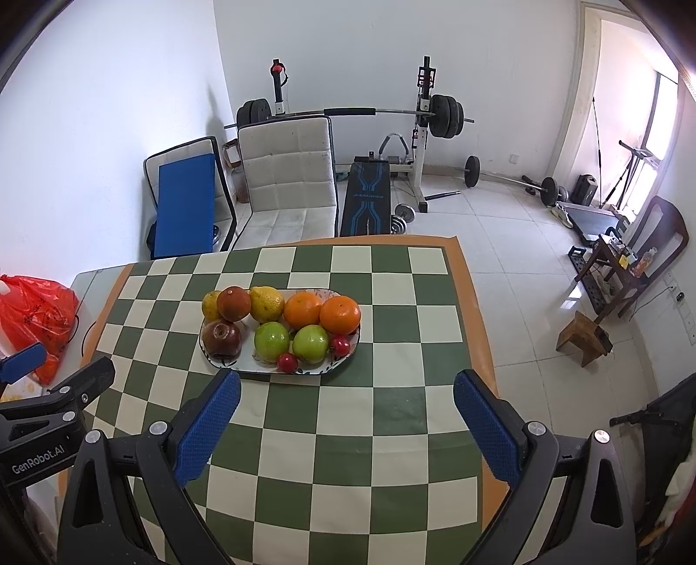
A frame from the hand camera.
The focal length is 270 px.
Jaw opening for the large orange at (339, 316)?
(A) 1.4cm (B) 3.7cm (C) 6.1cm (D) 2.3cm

(C) 6.1cm

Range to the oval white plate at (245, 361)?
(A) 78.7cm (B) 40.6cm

(B) 40.6cm

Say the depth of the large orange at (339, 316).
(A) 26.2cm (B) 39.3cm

(B) 39.3cm

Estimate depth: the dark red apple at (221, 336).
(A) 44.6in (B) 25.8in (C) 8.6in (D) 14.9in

(D) 14.9in

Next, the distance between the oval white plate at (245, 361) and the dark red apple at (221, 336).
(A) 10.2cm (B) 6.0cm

(B) 6.0cm

